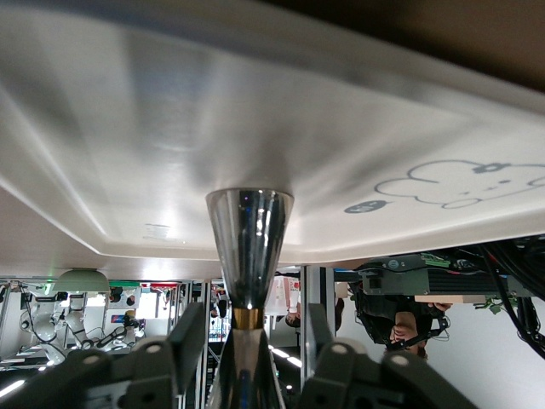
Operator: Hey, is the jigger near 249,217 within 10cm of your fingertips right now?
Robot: yes
